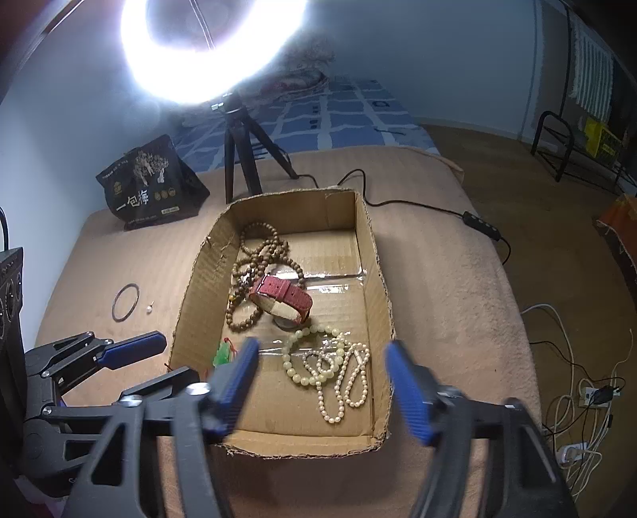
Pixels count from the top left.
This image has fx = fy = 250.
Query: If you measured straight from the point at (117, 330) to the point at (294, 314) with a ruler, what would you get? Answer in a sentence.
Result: The point at (117, 330) and the point at (294, 314) are 29.0 centimeters apart.
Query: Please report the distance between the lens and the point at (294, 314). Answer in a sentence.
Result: The camera sees the point at (294, 314) at a depth of 24.0 centimeters.
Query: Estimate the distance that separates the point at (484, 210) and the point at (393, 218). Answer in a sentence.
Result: Between the point at (484, 210) and the point at (393, 218), the distance is 76.1 centimeters.
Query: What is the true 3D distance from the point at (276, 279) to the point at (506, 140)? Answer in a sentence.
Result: The distance separating the point at (276, 279) and the point at (506, 140) is roughly 191.1 centimeters.
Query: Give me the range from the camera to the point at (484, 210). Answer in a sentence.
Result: The z-distance from the camera to the point at (484, 210) is 80.2 centimeters.
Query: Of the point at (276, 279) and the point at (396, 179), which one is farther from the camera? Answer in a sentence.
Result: Between the point at (396, 179) and the point at (276, 279), the object deeper in the scene is the point at (396, 179).
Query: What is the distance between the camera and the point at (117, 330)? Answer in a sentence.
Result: The range from the camera to the point at (117, 330) is 27.3 centimeters.
